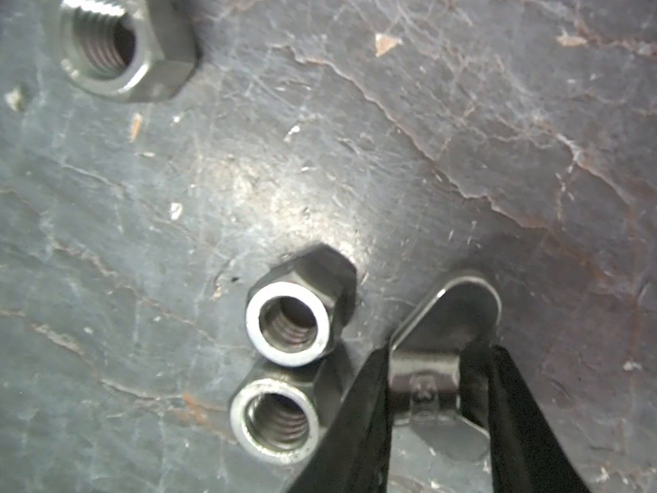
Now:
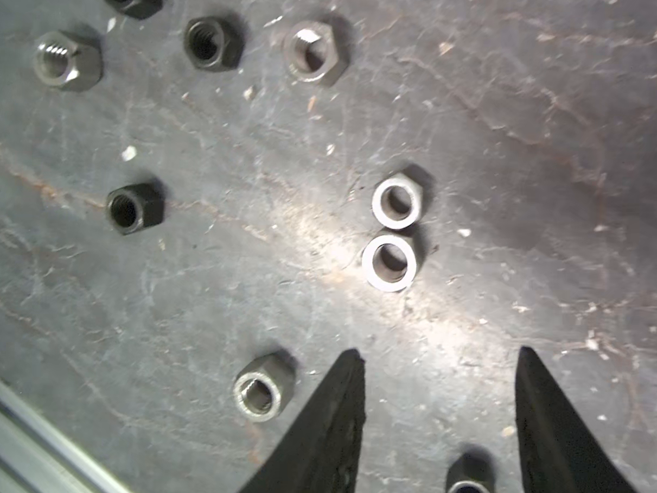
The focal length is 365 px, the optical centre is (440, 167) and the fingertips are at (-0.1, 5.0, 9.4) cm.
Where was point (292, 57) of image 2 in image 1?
[69, 46]
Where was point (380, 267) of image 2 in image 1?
[259, 428]
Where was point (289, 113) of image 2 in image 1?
[96, 142]
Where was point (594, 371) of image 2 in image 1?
out of view
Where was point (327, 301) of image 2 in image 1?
[185, 445]
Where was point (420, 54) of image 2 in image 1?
[337, 50]
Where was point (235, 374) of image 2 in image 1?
out of view
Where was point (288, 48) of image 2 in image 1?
[59, 26]
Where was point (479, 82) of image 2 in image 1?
[446, 114]
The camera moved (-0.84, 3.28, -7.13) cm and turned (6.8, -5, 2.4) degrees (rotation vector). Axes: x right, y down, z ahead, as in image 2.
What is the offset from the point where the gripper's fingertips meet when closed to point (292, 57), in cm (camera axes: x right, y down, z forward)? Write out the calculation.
Match in image 1: (69, 46)
Lens distortion: small
Corrected for the turn = (69, 46) rotated by (-6.8, 5, -2.4) degrees = (134, 113)
Parallax in x = 134 − 292 = -158 px
Pixels from centre = 134 − 440 = -306 px
Depth = (focal length × move right − pixels from centre × move ahead) / parallax = (365 × (-0.84) − (-306) × (-7.13)) / (-158) = (-306.6 − 2181.78) / (-158) = -2488.38 / (-158) = 15.7 cm
Right of the camera ≈ -6.4 cm
Down from the camera ≈ -4.5 cm
From the fingertips = (right, down, depth) − fingertips = (-6.4, -4.5, 15.7) − (-0.1, 5.0, 9.4) = (-6.3, -9.5, 6.3) cm
If I closed now, would that point be between the fingertips? no
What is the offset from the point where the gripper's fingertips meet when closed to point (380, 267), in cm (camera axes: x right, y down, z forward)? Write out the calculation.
Match in image 1: (259, 428)
Lens distortion: small
Corrected for the turn = (259, 428) rotated by (-6.8, 5, -2.4) degrees = (294, 495)
Parallax in y = 495 − 267 = 228 px
Pixels from centre = 495 − 167 = 328 px
Depth = (focal length × move down − pixels from centre × move ahead) / parallax = (365 × 3.28 − 328 × (-7.13)) / 228 = (1197.2 − (-2338.64)) / 228 = 3535.84 / 228 = 15.5 cm
Right of the camera ≈ -2.6 cm
Down from the camera ≈ 4.0 cm
From the fingertips = (right, down, depth) − fingertips = (-2.6, 4.0, 15.5) − (-0.1, 5.0, 9.4) = (-2.5, -1.0, 6.1) cm
If I closed now, would that point be between the fingertips? no
